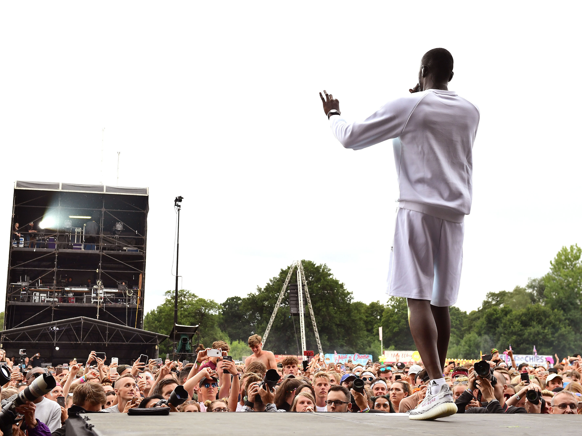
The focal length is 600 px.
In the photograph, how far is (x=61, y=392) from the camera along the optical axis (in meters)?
5.63

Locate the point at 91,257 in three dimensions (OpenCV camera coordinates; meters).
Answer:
(-9.31, 1.83, 27.79)

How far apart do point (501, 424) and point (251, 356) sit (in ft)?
15.0

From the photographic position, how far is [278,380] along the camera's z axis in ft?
16.9

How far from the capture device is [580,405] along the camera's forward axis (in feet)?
17.8

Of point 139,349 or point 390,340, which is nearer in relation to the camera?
point 139,349

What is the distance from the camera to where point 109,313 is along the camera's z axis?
26725 millimetres

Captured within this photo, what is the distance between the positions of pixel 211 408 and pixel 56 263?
22.8 metres

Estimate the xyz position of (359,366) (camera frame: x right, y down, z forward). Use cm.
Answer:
(113, 242, 980)

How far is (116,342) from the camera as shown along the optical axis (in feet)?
75.8

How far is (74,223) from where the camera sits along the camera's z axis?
98.3 ft

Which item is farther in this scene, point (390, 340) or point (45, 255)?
point (390, 340)

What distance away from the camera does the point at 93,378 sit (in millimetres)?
5002

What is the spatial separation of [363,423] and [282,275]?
5967cm

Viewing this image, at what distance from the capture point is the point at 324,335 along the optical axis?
58954 mm

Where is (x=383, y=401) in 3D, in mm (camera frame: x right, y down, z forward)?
(827, 1652, 5398)

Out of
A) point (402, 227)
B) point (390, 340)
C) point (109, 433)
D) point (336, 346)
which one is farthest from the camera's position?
point (390, 340)

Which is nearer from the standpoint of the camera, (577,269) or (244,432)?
(244,432)

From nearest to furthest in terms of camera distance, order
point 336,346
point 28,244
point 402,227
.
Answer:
point 402,227 < point 28,244 < point 336,346

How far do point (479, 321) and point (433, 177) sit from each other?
65.4 metres

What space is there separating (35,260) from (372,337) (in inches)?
1949

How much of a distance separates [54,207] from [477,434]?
29010 mm

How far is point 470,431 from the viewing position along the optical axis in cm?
210
